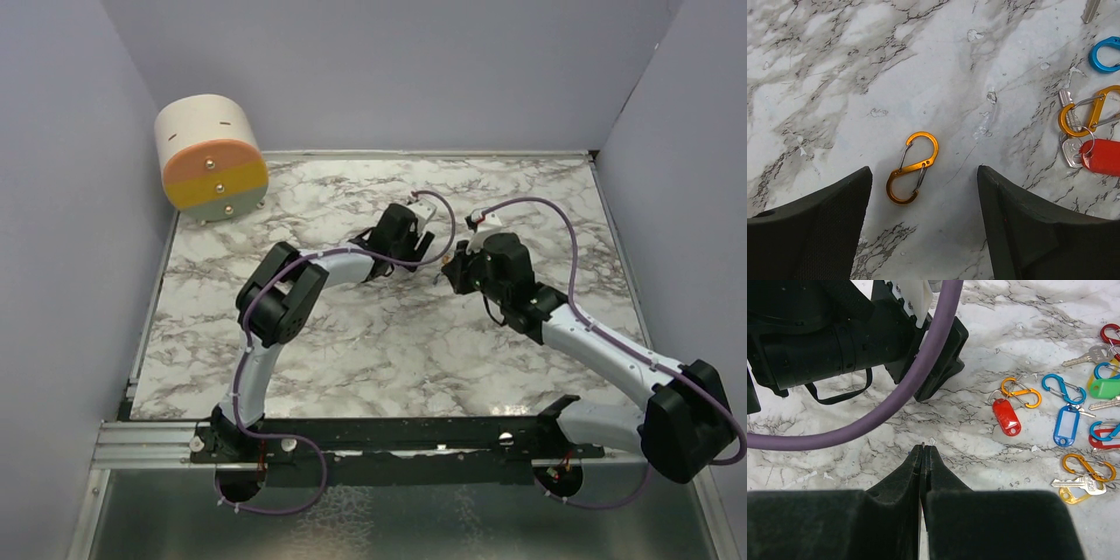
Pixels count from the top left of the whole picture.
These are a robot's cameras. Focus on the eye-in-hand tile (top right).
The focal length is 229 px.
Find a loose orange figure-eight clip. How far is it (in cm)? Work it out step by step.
Pixel: (912, 168)
Edge pixels: (895, 202), (929, 133)
Apparent size = sqrt((929 - 895)^2 + (202 - 133)^2) = 77 px
Physical size: about 5.2 cm
Distance = focal length * physical size / apparent size = 229 * 5.2 / 77 = 15.5 cm
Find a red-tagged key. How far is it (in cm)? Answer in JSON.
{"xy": [1097, 157], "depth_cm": 14.4}
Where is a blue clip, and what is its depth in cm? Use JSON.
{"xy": [1105, 54], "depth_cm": 15.1}
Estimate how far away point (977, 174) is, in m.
0.152
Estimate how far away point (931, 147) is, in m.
0.156
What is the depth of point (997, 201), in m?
0.105
